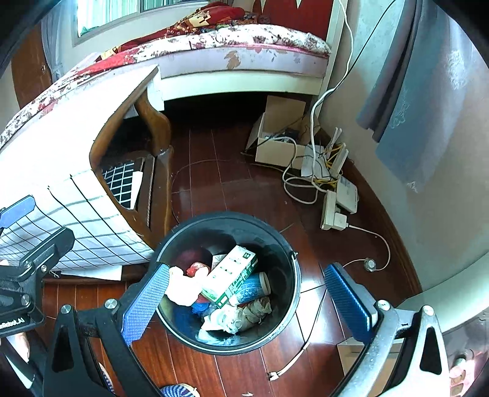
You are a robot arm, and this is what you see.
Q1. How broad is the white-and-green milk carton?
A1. The white-and-green milk carton: about 2.4 inches.

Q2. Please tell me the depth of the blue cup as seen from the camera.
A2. It's 14.3 inches away.

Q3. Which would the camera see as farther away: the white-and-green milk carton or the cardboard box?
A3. Looks like the cardboard box.

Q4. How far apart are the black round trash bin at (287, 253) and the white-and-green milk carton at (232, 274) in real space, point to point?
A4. approx 4.6 inches

